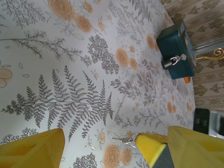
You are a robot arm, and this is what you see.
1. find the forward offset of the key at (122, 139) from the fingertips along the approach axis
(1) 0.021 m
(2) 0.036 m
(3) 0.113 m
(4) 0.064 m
(3)
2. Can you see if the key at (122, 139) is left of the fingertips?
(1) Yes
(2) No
(2)
